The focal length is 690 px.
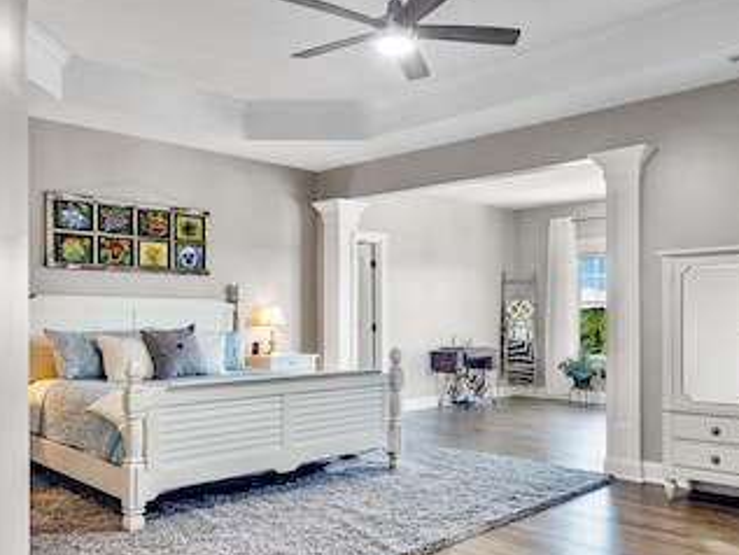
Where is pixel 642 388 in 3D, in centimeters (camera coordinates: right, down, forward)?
(190, 78, 465)

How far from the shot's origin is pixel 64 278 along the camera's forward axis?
18.4ft

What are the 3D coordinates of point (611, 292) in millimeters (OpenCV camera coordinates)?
(1746, 121, 4875)

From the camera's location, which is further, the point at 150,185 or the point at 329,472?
the point at 150,185

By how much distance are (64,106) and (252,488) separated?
3.12m

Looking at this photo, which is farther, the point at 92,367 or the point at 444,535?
the point at 92,367

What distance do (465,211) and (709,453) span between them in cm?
565

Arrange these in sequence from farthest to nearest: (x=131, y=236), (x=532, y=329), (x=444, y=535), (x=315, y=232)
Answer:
(x=532, y=329)
(x=315, y=232)
(x=131, y=236)
(x=444, y=535)

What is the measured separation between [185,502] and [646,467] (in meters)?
3.03

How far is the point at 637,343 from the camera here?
4.71 m

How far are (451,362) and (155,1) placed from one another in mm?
5420

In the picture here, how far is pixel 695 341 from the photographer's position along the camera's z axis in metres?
4.16

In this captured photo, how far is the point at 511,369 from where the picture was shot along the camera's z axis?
9.50 metres

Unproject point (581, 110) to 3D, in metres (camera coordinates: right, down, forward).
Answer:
(1.58, -1.21, 5.13)

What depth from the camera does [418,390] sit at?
841cm

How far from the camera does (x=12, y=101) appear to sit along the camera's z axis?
1.55 metres

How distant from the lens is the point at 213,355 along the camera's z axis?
5346 millimetres

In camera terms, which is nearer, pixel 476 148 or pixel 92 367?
pixel 92 367

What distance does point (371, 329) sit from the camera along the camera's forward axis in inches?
323

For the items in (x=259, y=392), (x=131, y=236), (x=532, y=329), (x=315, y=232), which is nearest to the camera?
(x=259, y=392)

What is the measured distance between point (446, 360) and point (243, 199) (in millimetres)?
3195

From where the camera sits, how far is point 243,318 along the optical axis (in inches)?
264

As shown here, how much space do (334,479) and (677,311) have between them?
97.7 inches
